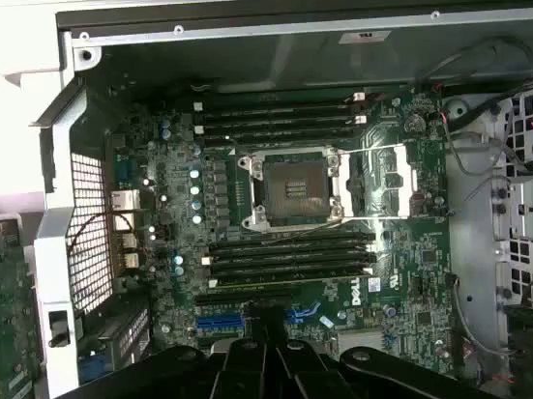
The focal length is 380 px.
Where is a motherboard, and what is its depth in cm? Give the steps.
Location: (299, 200)
Edges: (117, 240), (448, 228)
Apparent size = √((448 − 117)² + (240 − 228)²) = 331 px
Real size ≈ 30.3 cm
Depth = focal length × real size / apparent size = 380 × 30.3 / 331 = 34.8 cm
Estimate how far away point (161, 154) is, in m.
0.348
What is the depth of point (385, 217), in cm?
34.1
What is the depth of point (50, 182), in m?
0.215
